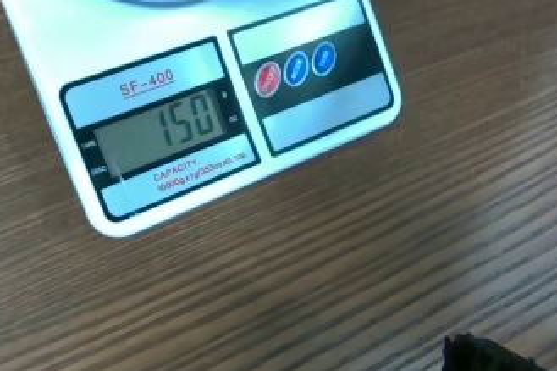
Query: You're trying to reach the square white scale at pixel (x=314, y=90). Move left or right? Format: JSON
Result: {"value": "right"}
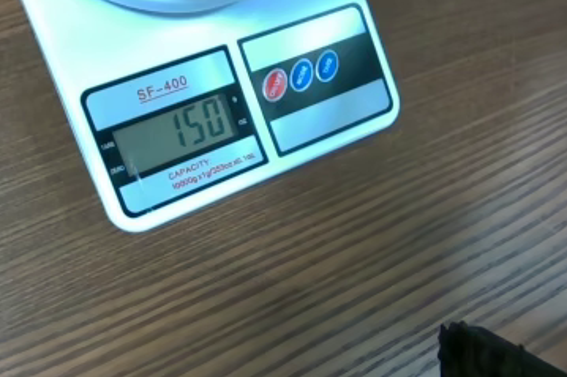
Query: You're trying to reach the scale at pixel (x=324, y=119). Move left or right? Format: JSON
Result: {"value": "right"}
